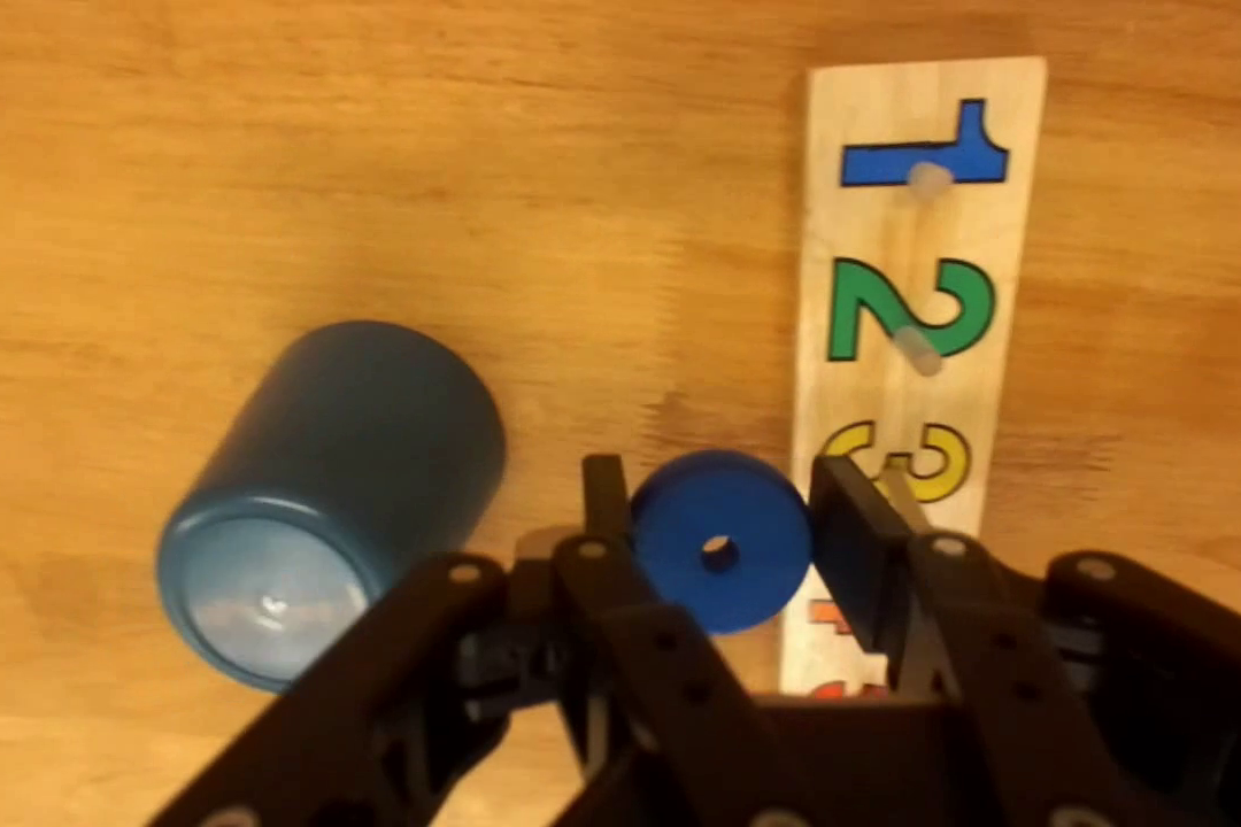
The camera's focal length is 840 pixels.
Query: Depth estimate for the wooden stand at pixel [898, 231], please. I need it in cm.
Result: 22.0 centimetres.
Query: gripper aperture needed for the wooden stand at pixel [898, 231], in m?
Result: 0.056 metres.
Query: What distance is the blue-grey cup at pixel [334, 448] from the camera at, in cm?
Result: 19.2 centimetres.
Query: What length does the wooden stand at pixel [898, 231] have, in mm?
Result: 110 millimetres.
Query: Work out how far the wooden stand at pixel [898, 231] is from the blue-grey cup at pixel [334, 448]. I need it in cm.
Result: 15.2 centimetres.
